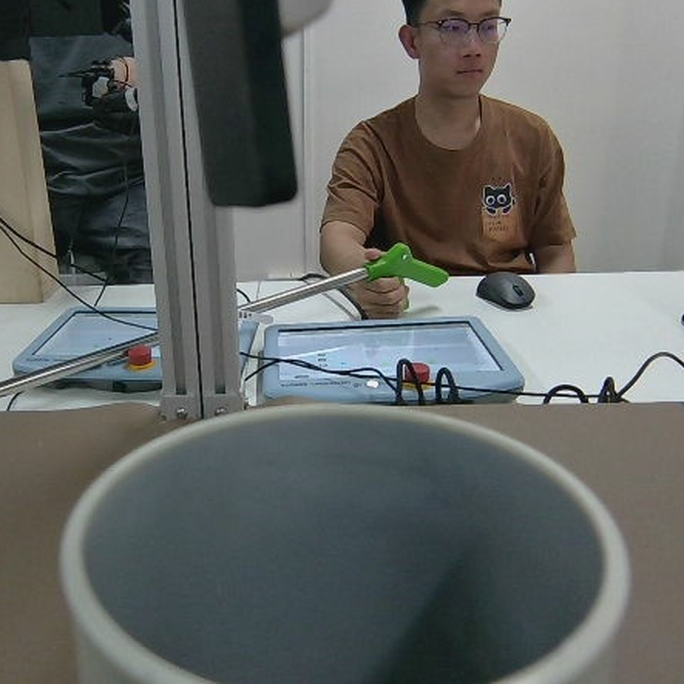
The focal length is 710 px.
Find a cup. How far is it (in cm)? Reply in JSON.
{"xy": [277, 544], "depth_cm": 15.0}
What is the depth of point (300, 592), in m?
0.153
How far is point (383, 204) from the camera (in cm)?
145.1
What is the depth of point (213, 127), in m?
0.305
